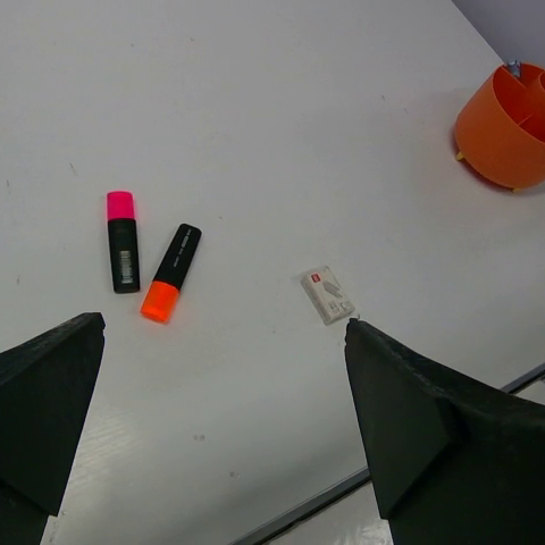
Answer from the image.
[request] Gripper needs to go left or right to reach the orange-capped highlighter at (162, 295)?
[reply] left
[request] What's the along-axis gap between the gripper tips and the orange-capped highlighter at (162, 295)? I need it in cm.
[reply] 16.0
